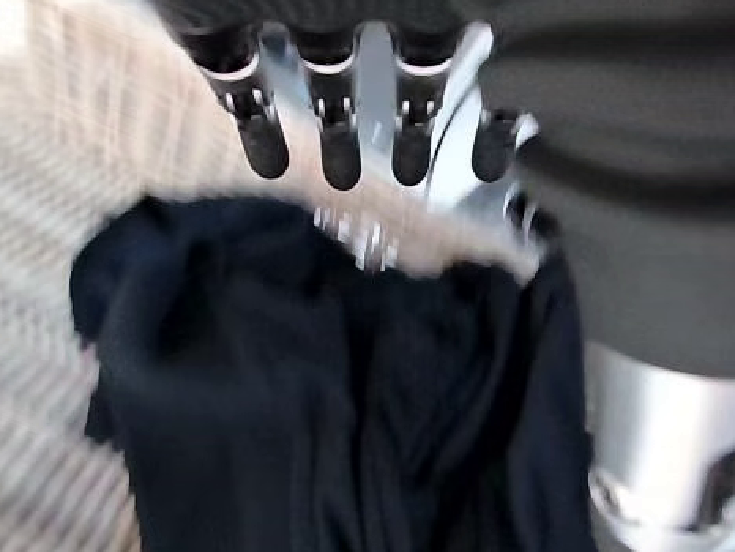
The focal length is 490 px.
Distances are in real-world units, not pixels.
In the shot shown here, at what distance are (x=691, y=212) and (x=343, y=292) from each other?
6.15 inches

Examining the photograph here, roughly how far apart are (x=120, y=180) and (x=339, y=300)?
0.148 m

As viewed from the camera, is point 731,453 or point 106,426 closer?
point 731,453

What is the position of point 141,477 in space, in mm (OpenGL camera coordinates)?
(-76, -67, -158)

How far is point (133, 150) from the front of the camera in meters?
0.254

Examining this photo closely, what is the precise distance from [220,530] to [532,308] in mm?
136

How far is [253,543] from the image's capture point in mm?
149

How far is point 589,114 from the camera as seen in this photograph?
56 mm

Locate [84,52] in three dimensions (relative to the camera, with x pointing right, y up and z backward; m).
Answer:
(-0.132, 0.103, -0.234)

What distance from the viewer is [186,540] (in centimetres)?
14.9

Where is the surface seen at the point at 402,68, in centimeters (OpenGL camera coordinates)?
(0.9, 5.2, -12.9)

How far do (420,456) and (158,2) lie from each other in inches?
5.44

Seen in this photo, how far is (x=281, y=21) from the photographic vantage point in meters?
0.086

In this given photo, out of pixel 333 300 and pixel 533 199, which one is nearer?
pixel 533 199

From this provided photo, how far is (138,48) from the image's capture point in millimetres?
228

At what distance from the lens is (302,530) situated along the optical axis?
0.149 meters

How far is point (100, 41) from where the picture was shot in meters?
0.229

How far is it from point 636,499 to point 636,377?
0.87 inches

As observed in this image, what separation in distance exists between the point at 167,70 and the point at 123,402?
154 mm

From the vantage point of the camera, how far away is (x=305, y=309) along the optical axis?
0.606ft
